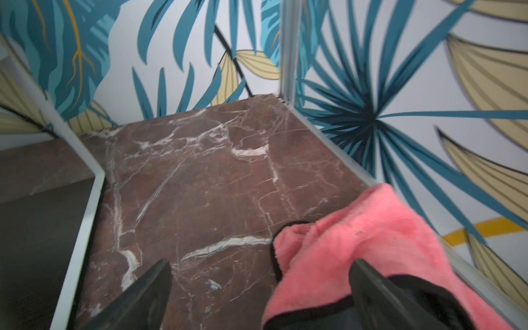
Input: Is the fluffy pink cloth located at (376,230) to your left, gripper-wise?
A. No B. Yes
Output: A.
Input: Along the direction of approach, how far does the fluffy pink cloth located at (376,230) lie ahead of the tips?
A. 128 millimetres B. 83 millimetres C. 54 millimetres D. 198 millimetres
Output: C.
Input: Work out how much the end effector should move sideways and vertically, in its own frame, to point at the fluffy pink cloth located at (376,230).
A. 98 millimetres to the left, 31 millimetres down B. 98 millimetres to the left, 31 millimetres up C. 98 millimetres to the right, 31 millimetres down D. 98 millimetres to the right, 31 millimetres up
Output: C.
